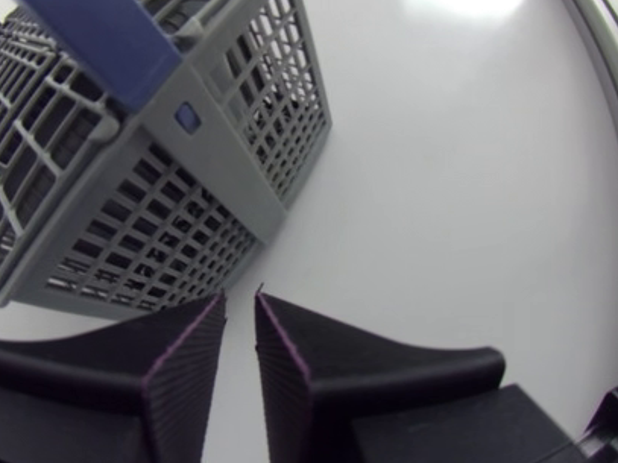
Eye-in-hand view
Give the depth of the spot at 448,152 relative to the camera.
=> The depth is 18.0 centimeters.
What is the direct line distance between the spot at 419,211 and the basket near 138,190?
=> It comes to 13.5 centimeters.
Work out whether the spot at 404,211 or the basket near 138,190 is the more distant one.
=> The spot at 404,211 is further away.
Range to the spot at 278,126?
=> Roughly 14.5 centimeters.
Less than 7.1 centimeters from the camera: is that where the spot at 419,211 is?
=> No.
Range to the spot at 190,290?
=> Maybe 14.8 centimeters.
